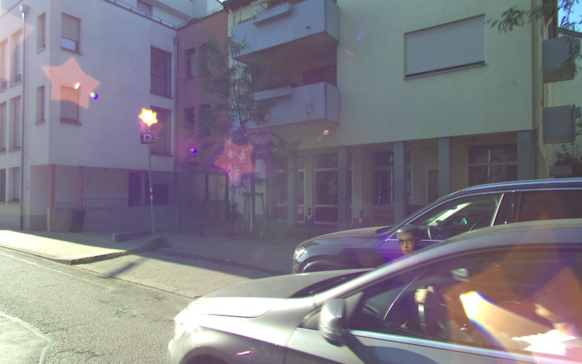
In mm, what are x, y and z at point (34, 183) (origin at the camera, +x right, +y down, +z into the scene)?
(-10947, 75, 15733)

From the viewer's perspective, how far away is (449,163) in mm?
11430

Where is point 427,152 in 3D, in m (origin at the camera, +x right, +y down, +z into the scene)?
(4.71, -0.98, 13.88)

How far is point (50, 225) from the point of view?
14.8 m

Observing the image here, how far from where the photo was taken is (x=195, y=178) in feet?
76.5

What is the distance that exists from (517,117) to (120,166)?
15.3 m

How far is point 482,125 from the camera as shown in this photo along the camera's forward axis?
11.0 m

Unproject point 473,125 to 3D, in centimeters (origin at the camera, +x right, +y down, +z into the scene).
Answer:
(503, -151, 1113)

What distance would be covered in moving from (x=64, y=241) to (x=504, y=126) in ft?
45.4

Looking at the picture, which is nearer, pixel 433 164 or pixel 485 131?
pixel 485 131

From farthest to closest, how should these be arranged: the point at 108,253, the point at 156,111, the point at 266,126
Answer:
the point at 156,111, the point at 266,126, the point at 108,253

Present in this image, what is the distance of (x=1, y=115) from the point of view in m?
18.3

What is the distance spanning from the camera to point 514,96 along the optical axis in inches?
419

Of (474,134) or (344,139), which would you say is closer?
(474,134)

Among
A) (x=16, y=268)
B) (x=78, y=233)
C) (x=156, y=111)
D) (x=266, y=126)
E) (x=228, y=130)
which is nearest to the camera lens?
(x=16, y=268)

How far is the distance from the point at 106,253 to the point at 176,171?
407 inches

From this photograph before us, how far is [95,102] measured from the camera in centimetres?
1632

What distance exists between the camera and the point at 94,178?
17962 mm

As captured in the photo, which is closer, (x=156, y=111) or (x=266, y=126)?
(x=266, y=126)

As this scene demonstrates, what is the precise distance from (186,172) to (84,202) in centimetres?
520

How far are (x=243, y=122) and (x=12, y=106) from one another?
38.3 ft

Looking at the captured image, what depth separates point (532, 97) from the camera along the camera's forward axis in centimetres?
1042

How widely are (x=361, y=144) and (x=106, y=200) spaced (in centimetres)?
1270
